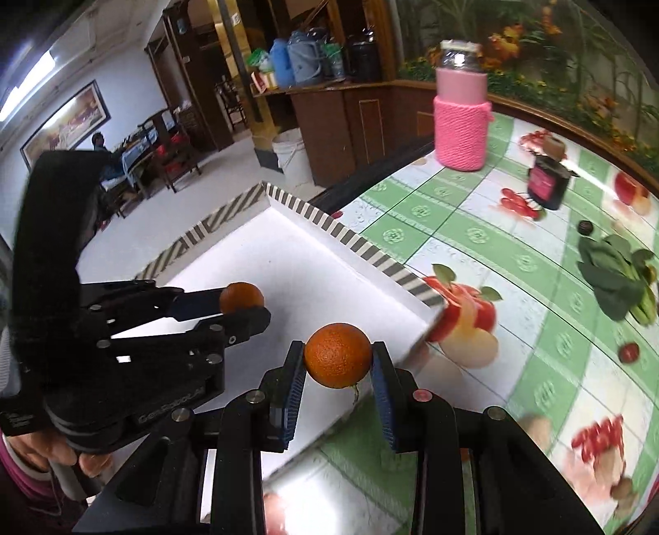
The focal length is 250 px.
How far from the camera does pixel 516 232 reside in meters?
0.218

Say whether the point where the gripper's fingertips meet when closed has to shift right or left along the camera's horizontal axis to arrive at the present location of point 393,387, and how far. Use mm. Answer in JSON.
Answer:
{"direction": "right", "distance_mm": 19}

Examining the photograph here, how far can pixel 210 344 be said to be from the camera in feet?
0.357

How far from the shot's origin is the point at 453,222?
24.2 centimetres

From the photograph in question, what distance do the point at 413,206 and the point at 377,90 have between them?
113.7 cm

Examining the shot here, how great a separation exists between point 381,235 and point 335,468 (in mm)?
207

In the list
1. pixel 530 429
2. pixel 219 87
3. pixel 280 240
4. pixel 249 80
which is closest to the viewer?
pixel 530 429

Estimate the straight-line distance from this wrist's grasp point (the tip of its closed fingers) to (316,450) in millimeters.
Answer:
74

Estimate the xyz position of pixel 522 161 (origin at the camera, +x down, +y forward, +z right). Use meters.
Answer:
(-0.203, 0.302, 0.312)

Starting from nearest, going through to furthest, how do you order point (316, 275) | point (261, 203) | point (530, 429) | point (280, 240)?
point (530, 429) < point (316, 275) < point (280, 240) < point (261, 203)

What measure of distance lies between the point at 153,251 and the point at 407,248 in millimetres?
2167

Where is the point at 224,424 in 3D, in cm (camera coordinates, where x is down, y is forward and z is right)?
(4.2, 6.2, -3.3)

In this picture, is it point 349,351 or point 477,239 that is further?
point 477,239

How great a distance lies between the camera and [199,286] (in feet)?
0.741

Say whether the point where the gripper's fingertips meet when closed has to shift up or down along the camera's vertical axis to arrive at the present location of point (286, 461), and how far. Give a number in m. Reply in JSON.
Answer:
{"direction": "down", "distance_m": 0.058}

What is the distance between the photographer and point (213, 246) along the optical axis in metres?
0.253

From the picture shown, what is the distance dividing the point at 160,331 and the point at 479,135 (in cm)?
43.2

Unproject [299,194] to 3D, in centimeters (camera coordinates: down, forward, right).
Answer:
(-62.9, 169.5, -26.0)

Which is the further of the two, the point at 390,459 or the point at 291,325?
the point at 291,325

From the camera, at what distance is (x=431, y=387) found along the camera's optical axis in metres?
0.153

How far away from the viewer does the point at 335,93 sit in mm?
1016

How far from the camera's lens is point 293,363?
99 millimetres

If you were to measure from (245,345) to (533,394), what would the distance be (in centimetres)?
22.4

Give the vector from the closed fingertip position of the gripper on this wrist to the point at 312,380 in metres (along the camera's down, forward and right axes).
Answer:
(0.030, 0.036, -0.017)

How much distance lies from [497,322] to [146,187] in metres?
4.035

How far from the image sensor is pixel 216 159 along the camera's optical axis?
105.87 inches

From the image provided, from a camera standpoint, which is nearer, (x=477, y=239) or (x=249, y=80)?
(x=477, y=239)
